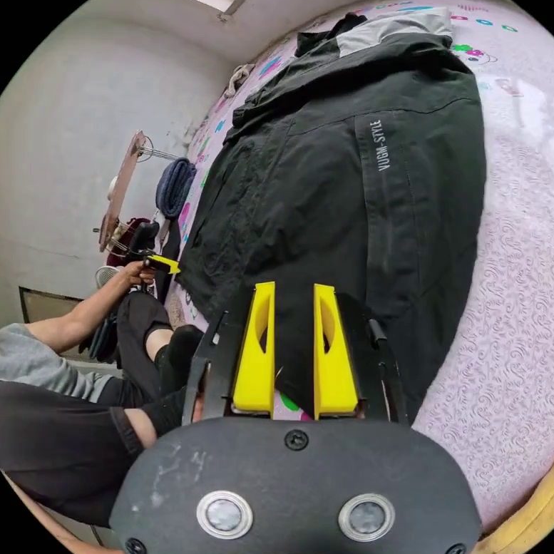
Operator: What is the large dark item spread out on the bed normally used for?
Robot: Wearing to keep warm
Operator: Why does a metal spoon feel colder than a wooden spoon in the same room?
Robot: Metal conducts heat away from your hand faster than wood does.
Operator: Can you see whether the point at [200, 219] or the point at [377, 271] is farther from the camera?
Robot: point at [200, 219]
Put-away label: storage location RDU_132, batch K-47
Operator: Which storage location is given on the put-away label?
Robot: The storage location on the label is RDU_132.
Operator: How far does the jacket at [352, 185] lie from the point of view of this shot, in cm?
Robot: 23.8
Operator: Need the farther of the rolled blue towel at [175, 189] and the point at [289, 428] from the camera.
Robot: rolled blue towel at [175, 189]
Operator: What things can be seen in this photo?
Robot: A dark jacket on a patterned bed cover, a gripper with yellow fingers, a seated person, a folded dark blue item and a pale wall are in view.
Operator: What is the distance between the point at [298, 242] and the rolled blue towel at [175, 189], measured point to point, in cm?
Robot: 115.2
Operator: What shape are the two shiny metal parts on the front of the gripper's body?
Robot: Round
